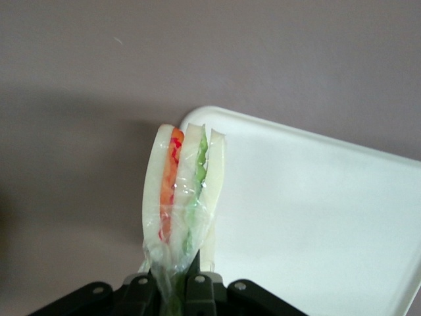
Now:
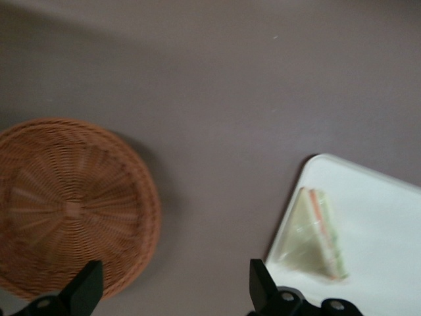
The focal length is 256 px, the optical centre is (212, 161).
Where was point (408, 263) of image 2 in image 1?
[349, 249]
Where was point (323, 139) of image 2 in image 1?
[207, 82]
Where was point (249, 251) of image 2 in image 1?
[121, 260]
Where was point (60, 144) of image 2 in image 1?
out of view
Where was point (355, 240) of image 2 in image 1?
[274, 228]
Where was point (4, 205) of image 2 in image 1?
out of view
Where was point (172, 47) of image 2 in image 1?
out of view
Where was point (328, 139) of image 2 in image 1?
[216, 81]
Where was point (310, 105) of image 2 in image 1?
[177, 25]
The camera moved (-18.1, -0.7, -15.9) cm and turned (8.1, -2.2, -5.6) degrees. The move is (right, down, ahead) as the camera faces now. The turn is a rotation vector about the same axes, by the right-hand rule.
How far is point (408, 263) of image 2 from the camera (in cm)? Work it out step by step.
Same point in image 1: (349, 249)
Lens distortion: small
Corrected for the turn = (349, 249) rotated by (-8.1, 2.2, 5.6) degrees = (360, 309)
Parallax in x = 360 − 408 = -48 px
Pixels from centre = 360 − 212 = 148 px
Depth = (focal length × move right − pixels from centre × move ahead) / parallax = (256 × (-18.1) − 148 × (-15.9)) / (-48) = (-4633.6 − (-2353.2)) / (-48) = -2280.4 / (-48) = 47.5 cm
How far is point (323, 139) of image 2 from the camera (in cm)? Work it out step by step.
Same point in image 1: (207, 82)
Lens distortion: small
Corrected for the turn = (207, 82) rotated by (-8.1, 2.2, 5.6) degrees = (223, 121)
Parallax in x = 223 − 323 = -100 px
Pixels from centre = 223 − 212 = 11 px
Depth = (focal length × move right − pixels from centre × move ahead) / parallax = (256 × (-18.1) − 11 × (-15.9)) / (-100) = (-4633.6 − (-174.9)) / (-100) = -4458.7 / (-100) = 44.6 cm
